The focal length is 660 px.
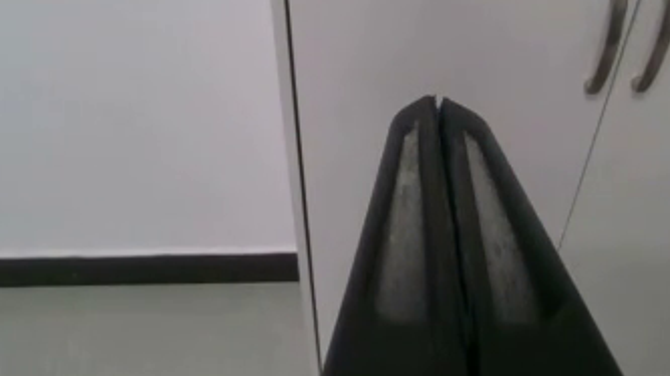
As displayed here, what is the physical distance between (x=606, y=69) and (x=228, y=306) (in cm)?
83.5

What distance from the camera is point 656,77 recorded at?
51.5cm

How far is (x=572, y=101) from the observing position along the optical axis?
53.4 centimetres

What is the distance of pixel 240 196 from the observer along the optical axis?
1.057 m

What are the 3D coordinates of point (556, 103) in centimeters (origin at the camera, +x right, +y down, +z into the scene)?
(18.4, -7.0, 53.6)

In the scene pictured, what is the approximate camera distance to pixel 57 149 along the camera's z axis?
983 millimetres

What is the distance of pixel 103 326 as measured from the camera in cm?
115.7

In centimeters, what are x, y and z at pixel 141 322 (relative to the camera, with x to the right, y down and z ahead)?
(-32.4, 22.5, 115.6)

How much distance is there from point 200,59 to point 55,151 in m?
0.283

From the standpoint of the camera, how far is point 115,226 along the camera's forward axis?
1.105 m

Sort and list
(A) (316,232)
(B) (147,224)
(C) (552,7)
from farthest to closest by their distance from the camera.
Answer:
1. (B) (147,224)
2. (A) (316,232)
3. (C) (552,7)

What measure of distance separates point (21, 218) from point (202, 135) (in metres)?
0.357

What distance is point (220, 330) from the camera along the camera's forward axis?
1.143 metres

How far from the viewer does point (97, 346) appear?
113.4 cm

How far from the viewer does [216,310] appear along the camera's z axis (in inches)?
45.97

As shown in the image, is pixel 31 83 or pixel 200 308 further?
pixel 200 308

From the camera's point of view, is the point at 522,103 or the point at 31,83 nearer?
the point at 522,103

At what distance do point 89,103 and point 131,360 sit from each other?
0.440m

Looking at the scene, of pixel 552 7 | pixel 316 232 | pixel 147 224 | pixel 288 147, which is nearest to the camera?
pixel 552 7

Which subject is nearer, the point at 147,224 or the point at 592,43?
the point at 592,43

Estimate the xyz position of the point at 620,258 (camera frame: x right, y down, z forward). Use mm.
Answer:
(308, 76, 698)

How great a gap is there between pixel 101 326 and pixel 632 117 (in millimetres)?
934

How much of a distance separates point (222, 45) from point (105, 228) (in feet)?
1.392
